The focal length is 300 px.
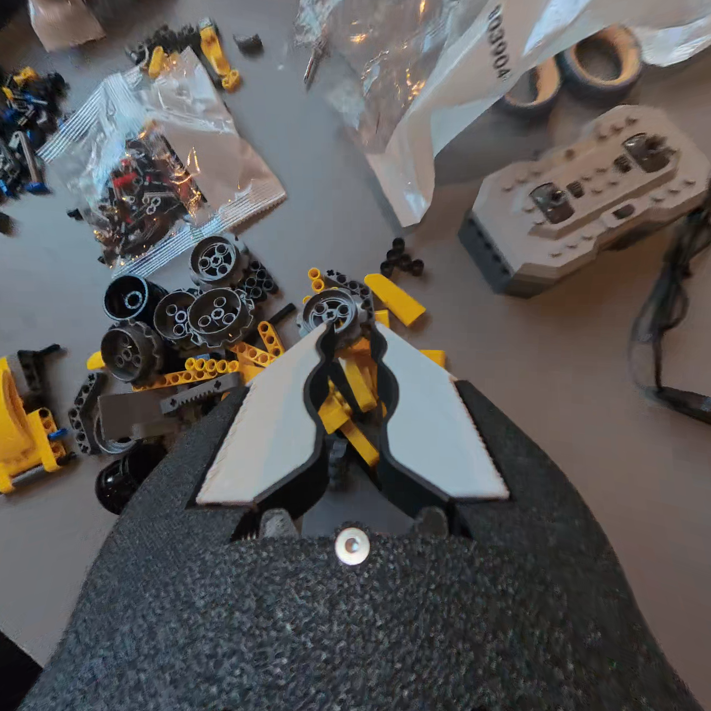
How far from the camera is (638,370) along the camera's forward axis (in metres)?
0.16

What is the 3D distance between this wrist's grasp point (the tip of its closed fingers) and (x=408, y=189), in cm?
9.0

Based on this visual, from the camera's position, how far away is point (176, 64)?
0.20 m

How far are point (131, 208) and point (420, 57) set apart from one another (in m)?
0.22

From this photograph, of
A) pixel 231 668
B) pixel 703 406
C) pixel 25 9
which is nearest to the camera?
pixel 231 668

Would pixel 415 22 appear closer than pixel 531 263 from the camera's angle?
No

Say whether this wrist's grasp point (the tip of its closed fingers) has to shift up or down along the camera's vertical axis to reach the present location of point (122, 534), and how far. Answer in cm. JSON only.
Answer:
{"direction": "down", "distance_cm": 4.8}

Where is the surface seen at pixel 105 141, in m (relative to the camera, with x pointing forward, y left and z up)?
(0.191, 0.160, 0.137)

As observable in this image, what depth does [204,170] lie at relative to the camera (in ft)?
0.63

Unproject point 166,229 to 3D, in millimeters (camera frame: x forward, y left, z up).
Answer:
(199, 126, 84)

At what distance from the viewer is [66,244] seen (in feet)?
0.70

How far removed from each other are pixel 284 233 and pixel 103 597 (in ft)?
0.62

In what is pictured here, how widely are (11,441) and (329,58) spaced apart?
32.5 cm

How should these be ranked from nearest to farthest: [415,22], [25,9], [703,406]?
[703,406] < [415,22] < [25,9]

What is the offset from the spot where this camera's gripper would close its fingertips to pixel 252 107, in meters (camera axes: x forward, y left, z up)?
(0.063, 0.074, 0.165)

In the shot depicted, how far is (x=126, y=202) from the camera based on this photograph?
0.668 feet

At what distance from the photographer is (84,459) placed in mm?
186

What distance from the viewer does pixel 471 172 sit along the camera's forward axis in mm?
188

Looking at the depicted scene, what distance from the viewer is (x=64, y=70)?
243mm

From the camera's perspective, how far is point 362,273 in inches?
7.31

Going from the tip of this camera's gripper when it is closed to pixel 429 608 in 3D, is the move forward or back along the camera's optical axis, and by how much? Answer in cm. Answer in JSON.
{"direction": "back", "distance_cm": 10.8}

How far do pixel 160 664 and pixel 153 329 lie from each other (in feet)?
0.62

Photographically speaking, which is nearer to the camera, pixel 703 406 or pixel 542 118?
pixel 703 406

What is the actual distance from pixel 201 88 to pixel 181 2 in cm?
12.5

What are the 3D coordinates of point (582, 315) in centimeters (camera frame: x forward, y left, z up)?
(16.6, -12.6, 2.2)

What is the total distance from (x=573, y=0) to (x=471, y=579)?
0.577ft

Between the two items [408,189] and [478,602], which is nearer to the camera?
[478,602]
